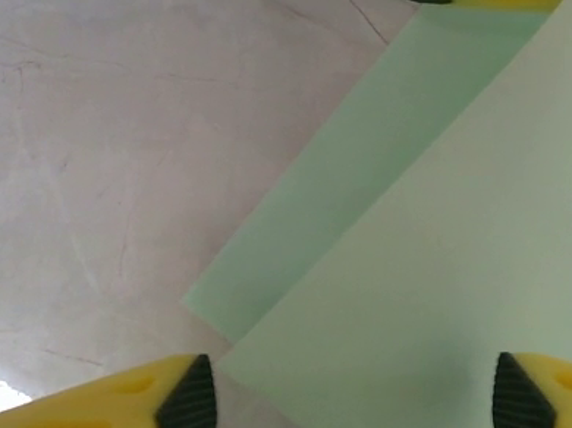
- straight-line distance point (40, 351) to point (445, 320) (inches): 3.3
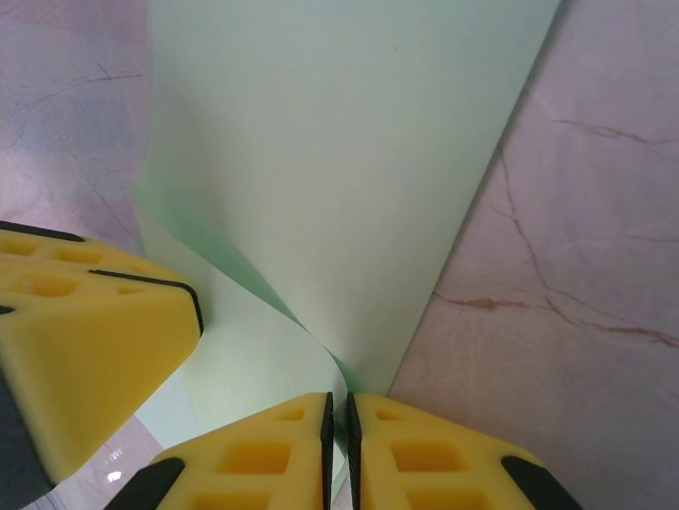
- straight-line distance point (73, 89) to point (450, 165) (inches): 5.3
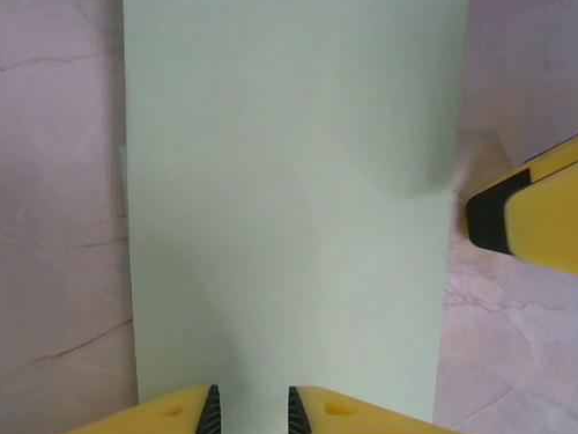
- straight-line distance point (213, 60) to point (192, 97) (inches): 0.4
